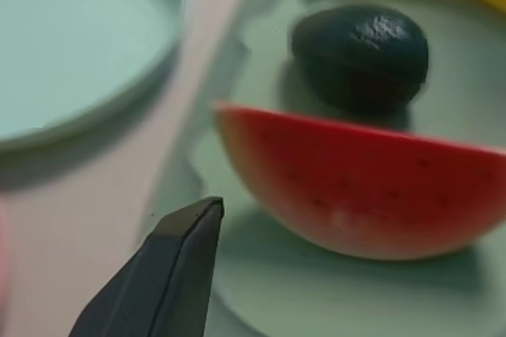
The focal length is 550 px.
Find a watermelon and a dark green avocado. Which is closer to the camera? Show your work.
Watermelon: at (369, 193), depth ≈ 21.1 cm
Dark green avocado: at (361, 54), depth ≈ 26.7 cm
Depths: 21.1 < 26.7
Closer: watermelon
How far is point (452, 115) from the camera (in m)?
0.296
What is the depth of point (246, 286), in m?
0.242
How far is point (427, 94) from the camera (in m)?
0.306
